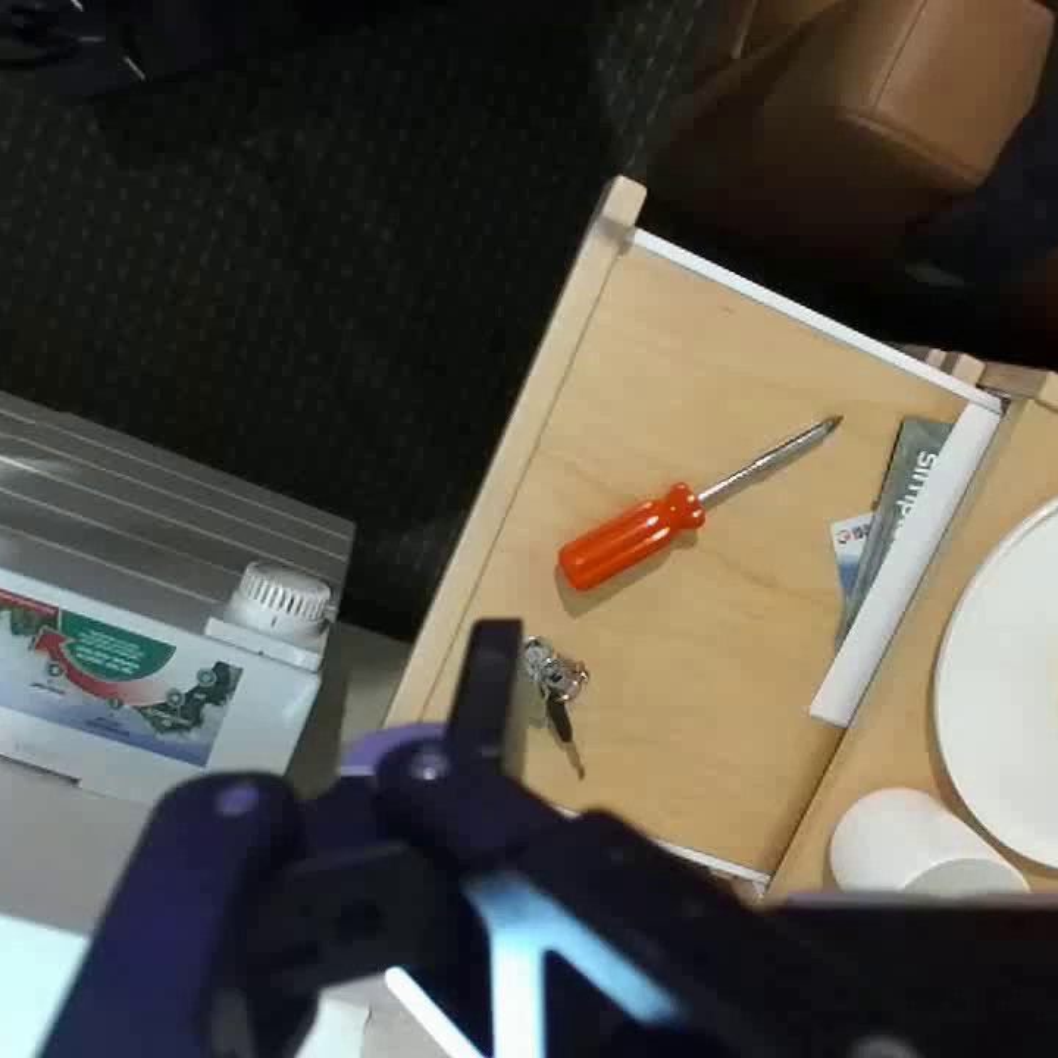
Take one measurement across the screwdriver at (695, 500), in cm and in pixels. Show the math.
Real size ≈ 19.2 cm
Endpoints: (565, 574), (841, 418)
Apparent size = √((841 - 565)² + (574 - 418)²) = 317 px
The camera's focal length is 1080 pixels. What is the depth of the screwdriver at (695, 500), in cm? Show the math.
Depth = focal length × real size / apparent size = 1080 × 19.2 / 317 = 65.4 cm
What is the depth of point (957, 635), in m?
0.688
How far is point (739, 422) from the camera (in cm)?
64.1
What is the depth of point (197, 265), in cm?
120.9
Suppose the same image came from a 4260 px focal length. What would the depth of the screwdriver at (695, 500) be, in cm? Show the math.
Depth = focal length × real size / apparent size = 4260 × 19.2 / 317 = 258.0 cm
